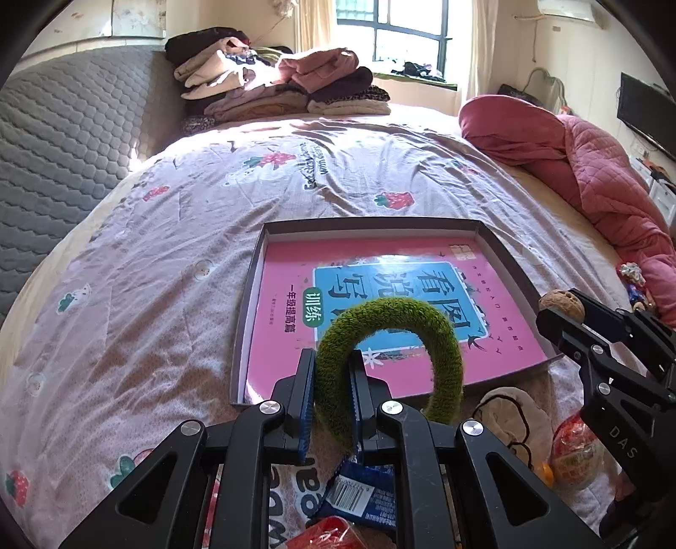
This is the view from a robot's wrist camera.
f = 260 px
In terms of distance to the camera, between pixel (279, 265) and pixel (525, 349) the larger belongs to pixel (279, 265).
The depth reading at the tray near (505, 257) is 279 mm.
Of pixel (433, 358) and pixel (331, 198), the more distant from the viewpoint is pixel (331, 198).
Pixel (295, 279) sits 281 mm from the camera.
